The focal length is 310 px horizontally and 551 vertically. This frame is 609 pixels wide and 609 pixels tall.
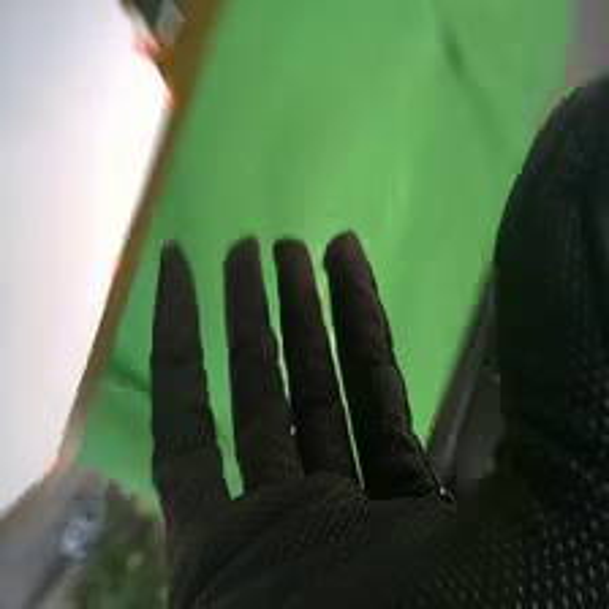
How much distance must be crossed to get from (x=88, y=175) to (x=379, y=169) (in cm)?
120.3

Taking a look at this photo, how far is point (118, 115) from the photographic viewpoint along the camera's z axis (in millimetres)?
288

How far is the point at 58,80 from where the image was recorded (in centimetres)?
21.0

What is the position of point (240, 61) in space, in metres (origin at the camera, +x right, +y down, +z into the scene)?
(-0.263, -0.534, 1.203)

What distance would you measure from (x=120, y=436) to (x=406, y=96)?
1426 mm

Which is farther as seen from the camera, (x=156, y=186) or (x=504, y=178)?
(x=504, y=178)

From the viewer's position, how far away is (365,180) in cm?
132.9

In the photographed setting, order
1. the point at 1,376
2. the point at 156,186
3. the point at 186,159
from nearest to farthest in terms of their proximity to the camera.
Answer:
the point at 1,376, the point at 156,186, the point at 186,159

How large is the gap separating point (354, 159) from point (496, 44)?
2.218 ft

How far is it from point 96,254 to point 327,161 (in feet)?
3.439

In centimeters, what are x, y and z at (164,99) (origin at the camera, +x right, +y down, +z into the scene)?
(-17.2, -13.8, 36.7)

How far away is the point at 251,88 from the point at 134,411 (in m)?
0.874

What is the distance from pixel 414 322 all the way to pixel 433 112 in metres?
0.539

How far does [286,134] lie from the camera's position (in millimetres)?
1251

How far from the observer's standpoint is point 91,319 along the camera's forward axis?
14.95 inches

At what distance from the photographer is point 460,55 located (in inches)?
51.12

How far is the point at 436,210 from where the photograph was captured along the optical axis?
55.58 inches

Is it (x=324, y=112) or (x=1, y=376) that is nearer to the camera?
(x=1, y=376)

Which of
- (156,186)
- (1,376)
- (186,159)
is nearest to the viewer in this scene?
(1,376)

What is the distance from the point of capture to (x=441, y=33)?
1.269 m

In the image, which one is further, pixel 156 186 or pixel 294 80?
pixel 294 80

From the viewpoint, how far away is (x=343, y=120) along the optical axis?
50.38 inches

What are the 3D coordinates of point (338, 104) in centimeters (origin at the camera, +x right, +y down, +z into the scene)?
(12.8, -46.0, 126.7)
